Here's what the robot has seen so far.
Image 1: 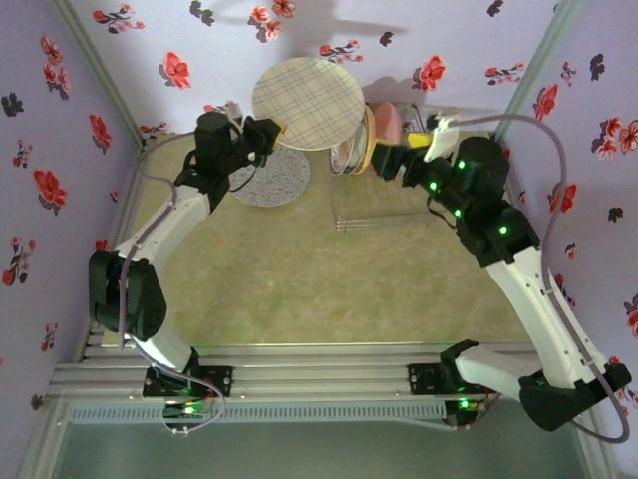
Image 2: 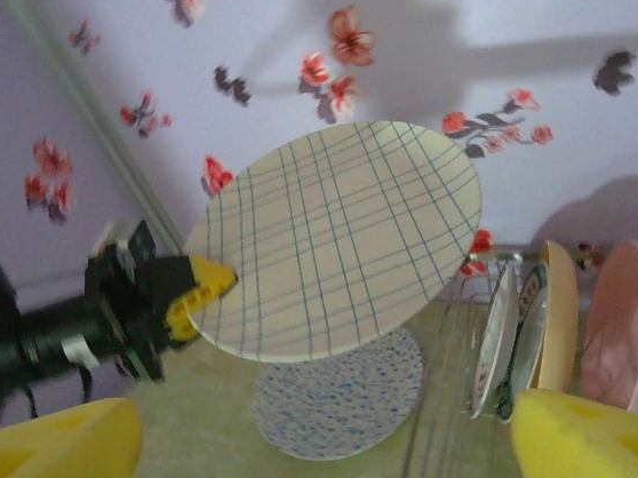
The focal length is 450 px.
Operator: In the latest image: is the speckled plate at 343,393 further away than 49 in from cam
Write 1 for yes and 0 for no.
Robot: 0
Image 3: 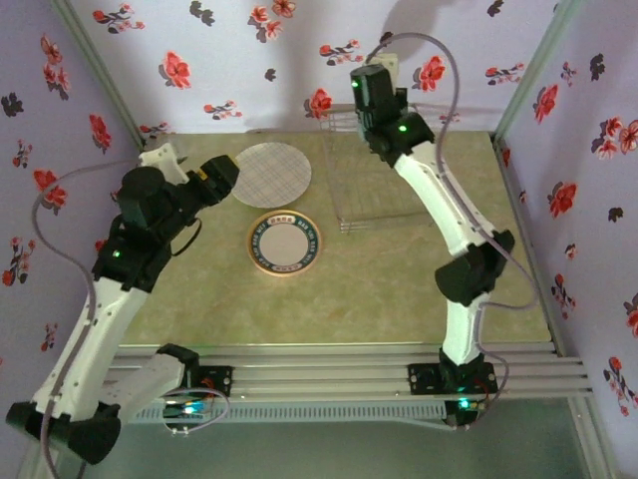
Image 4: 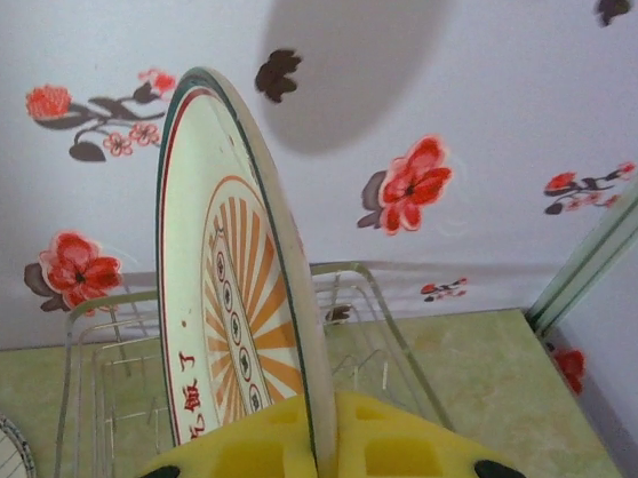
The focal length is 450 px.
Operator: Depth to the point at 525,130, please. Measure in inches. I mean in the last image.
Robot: 16.4 in.
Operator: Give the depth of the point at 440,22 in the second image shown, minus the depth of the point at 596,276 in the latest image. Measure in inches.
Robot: -3.9 in.
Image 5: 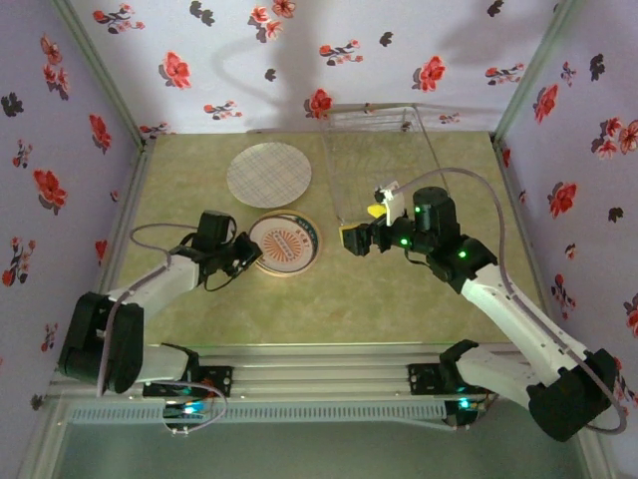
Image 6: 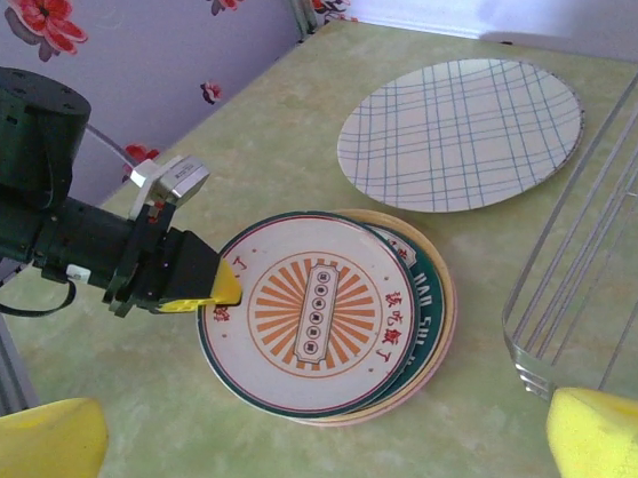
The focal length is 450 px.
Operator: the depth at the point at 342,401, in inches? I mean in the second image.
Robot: 23.7 in.
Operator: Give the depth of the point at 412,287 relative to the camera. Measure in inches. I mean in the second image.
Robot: 11.2 in.
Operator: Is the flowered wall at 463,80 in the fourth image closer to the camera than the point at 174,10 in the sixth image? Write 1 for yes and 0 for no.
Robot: 1
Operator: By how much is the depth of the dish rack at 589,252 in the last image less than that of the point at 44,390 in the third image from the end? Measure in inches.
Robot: 3.3 in.
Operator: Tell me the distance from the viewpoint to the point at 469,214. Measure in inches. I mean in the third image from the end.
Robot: 19.0 in.
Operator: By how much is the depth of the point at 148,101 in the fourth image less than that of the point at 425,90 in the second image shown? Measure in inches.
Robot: 7.8 in.
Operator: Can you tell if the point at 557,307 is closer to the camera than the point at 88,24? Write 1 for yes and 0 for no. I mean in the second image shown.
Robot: 1
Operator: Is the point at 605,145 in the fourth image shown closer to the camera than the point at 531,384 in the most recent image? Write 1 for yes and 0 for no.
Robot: 0
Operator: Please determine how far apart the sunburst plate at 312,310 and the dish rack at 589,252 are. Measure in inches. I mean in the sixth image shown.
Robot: 9.4 in.
